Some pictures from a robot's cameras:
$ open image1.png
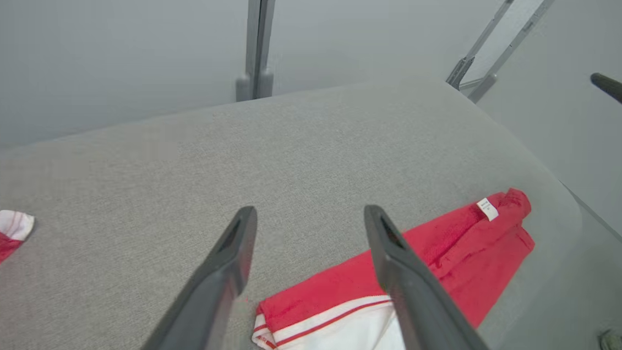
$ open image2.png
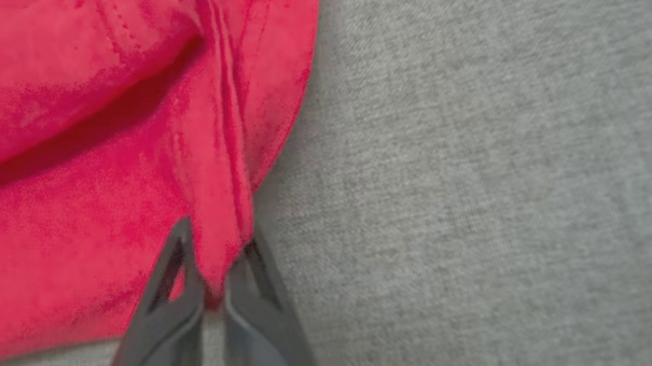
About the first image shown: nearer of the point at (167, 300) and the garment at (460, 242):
the point at (167, 300)
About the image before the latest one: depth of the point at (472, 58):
118 centimeters
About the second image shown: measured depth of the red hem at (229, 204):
10 centimeters
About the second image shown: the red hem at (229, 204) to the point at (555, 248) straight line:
6 centimeters
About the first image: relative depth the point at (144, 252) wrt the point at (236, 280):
19 centimeters
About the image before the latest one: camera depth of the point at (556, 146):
99 centimeters
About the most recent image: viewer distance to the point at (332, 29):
13 centimeters
